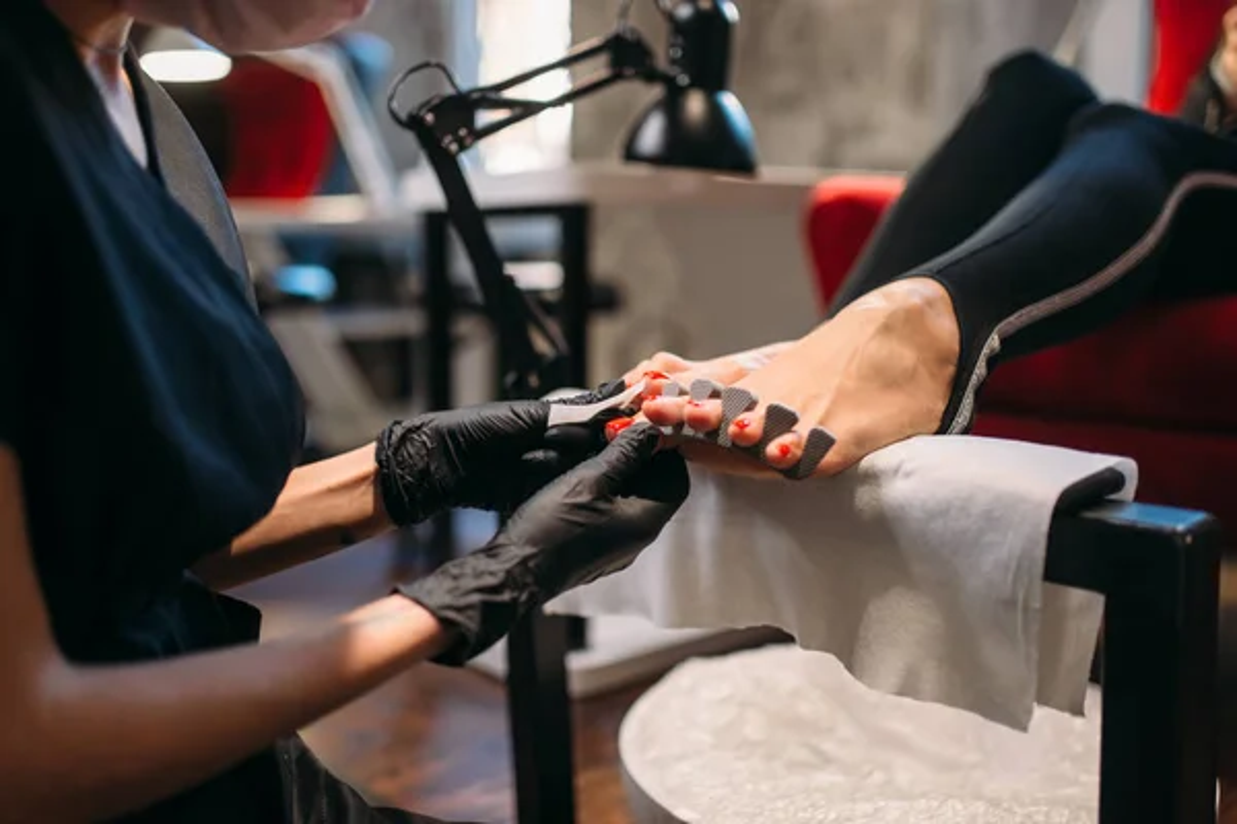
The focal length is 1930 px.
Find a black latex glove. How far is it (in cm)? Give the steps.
Position in the image: (557, 542)
Opposite edges: (436, 660), (679, 456)
Span in pixels = sqrt((679 - 436)^2 + (660 - 456)^2) = 317 px
Actual span ≈ 20.2 cm
Distance = focal length * actual span / span in pixels = 1930 * 20.2 / 317 = 123.0 cm
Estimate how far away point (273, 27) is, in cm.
118.3
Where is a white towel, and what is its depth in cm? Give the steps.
Position in the image: (887, 573)
Opposite edges: (553, 602), (1101, 598)
Span in pixels = sqrt((1101 - 553)^2 + (602 - 598)^2) = 548 px
Actual span ≈ 38.7 cm
Distance = focal length * actual span / span in pixels = 1930 * 38.7 / 548 = 136.3 cm
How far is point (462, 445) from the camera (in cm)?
143.4
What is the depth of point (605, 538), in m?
1.24
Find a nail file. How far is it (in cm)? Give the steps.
Position in the image: (592, 408)
Opposite edges: (547, 423), (644, 388)
Span in pixels = sqrt((644 - 547)^2 + (423 - 388)^2) = 103 px
Actual span ≈ 7.6 cm
Distance = focal length * actual span / span in pixels = 1930 * 7.6 / 103 = 142.4 cm
